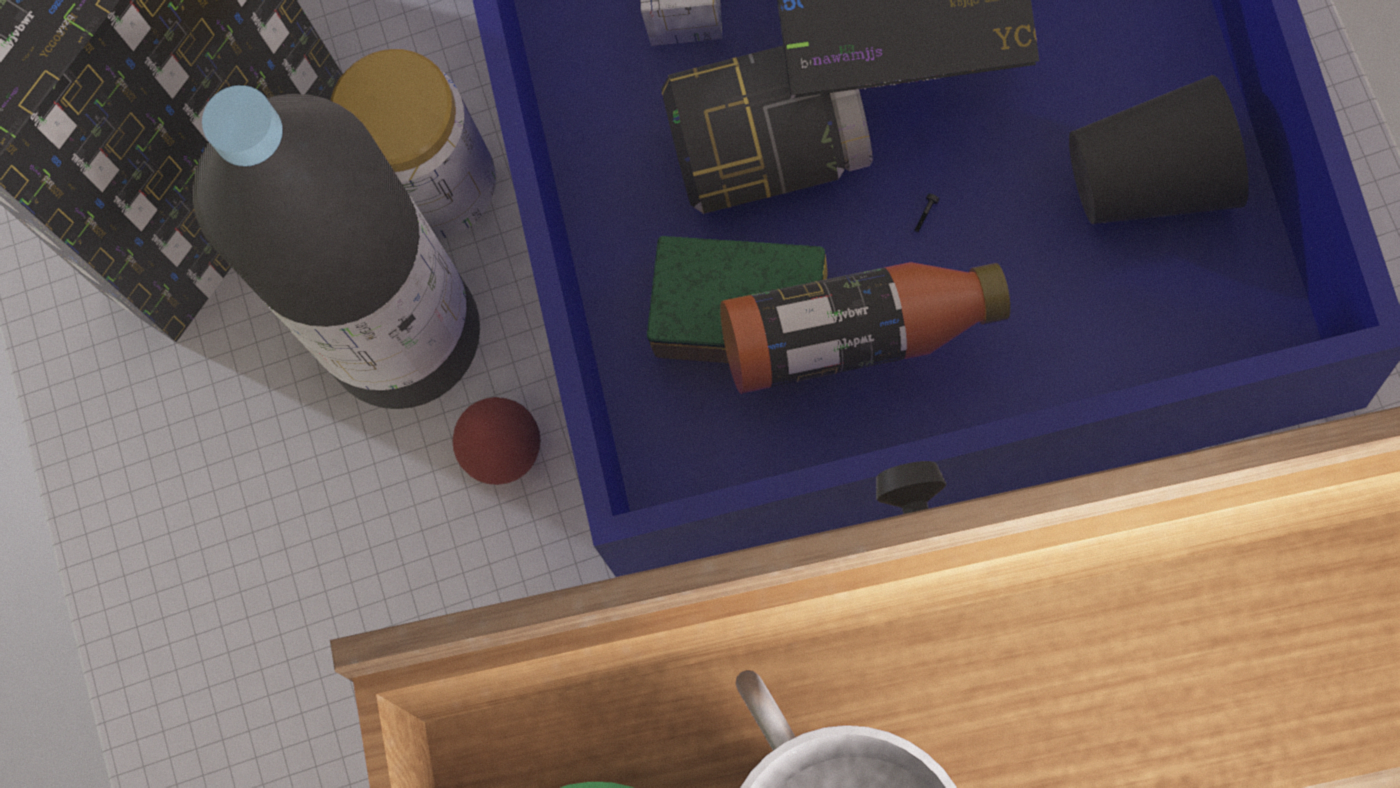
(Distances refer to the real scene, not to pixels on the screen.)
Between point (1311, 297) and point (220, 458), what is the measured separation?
1.943ft

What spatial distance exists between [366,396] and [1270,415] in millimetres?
474

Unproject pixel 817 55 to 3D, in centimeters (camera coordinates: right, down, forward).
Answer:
(6.0, -17.4, 117.5)

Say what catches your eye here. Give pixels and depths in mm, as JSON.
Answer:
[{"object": "cup", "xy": [1162, 157], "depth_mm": 1172}, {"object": "bottle", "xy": [856, 321], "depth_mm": 1148}]

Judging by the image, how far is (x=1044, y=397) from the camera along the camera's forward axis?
1211 millimetres

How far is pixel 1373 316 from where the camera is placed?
1092 millimetres

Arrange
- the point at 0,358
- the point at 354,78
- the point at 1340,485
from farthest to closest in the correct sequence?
the point at 0,358 → the point at 354,78 → the point at 1340,485

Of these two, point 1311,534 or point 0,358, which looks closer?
point 1311,534

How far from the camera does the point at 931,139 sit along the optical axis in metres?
1.255

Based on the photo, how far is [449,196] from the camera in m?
1.216

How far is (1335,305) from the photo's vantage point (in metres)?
1.158

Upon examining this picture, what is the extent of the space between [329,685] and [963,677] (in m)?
0.419

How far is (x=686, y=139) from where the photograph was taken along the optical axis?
3.903ft

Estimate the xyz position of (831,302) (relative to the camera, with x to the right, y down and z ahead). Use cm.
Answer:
(6.6, -4.6, 115.0)

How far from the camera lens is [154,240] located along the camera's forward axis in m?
1.183

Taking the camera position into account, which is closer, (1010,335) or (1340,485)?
(1340,485)

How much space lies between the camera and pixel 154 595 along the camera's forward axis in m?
1.233

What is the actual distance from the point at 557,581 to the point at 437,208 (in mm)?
209
